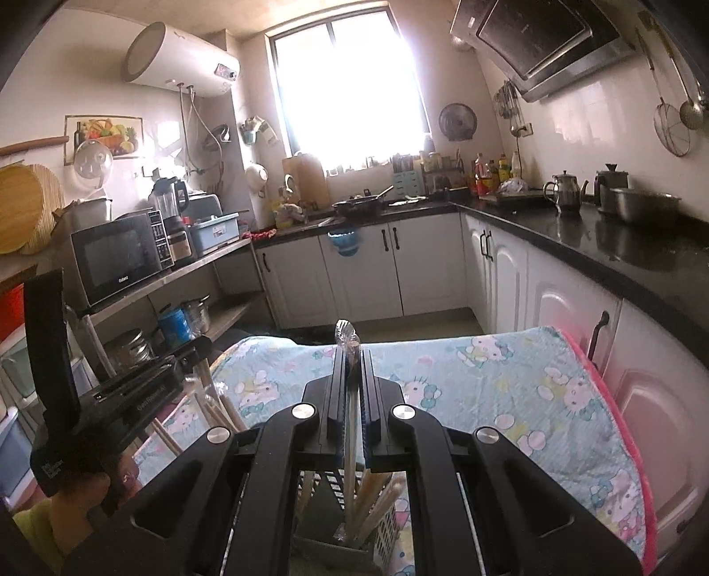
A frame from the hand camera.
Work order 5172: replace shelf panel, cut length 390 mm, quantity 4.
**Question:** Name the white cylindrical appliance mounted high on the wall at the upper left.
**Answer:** A water heater.

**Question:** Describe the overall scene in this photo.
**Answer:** This is a kitchen with white cabinets, a dark countertop and a bright window, seen through a wide-angle lens. Black gripper jaws in the foreground hold an upright utensil over a basket of other utensils, in front of a table covered with a patterned cloth. Appliances and cookware sit on the shelves and counter around the room.

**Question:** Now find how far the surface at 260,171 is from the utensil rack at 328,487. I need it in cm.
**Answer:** Approximately 204cm.

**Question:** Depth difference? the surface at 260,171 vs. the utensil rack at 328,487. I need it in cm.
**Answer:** I'd say 161cm.

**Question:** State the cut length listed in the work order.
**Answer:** The cut length listed is 390 mm.

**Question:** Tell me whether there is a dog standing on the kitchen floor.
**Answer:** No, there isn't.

